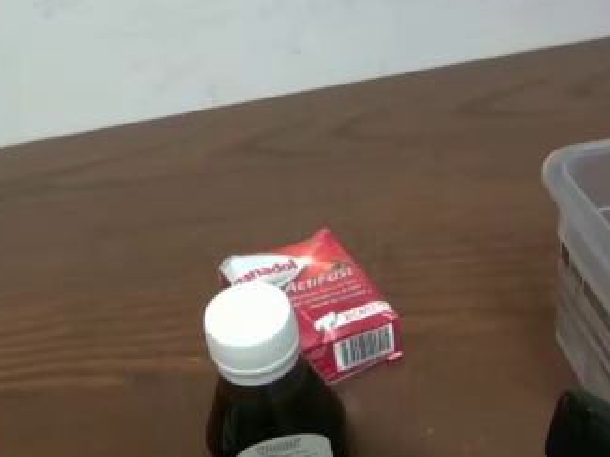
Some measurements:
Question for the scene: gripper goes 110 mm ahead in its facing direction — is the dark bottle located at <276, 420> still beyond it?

Nope

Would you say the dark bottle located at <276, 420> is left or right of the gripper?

Right

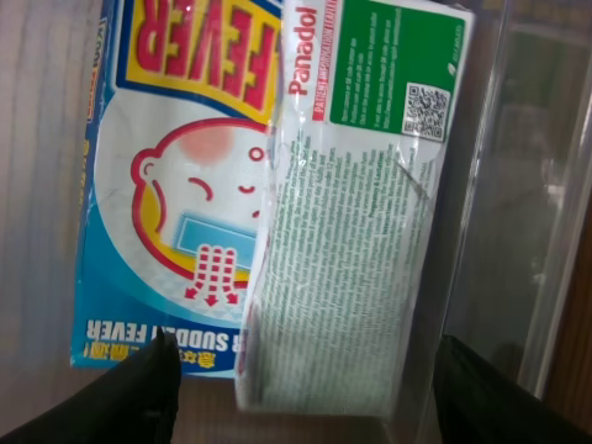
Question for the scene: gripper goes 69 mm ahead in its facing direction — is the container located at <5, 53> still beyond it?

Yep

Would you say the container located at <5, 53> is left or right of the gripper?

Left

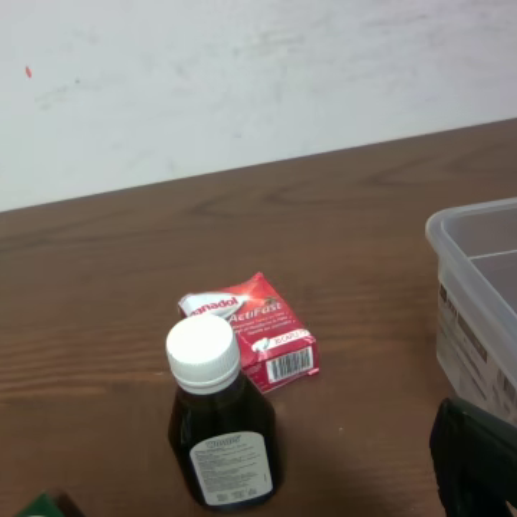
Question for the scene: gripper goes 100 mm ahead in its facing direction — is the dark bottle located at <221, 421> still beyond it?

Nope

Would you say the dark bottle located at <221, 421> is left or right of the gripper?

Right

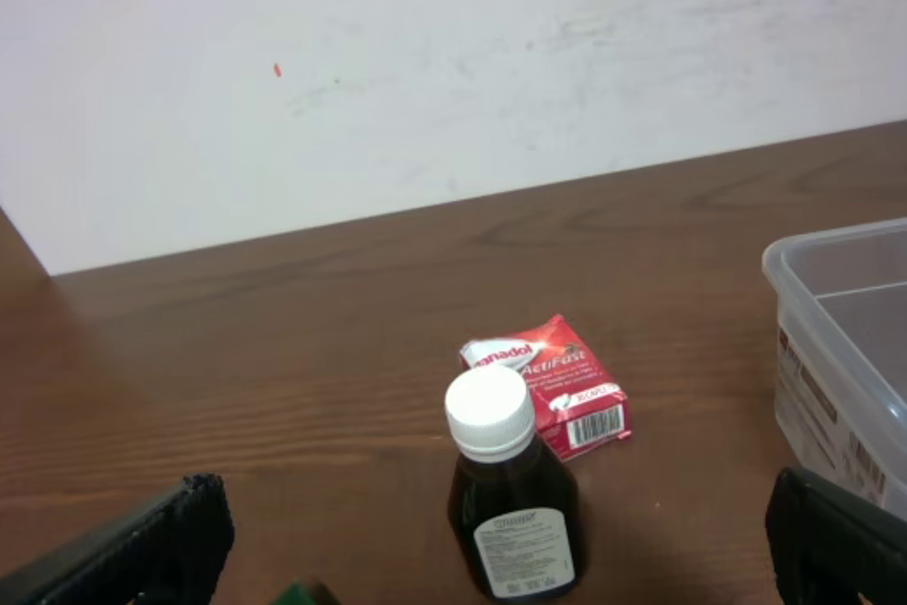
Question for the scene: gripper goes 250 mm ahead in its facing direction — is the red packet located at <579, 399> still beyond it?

Nope

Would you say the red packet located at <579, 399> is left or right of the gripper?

Right

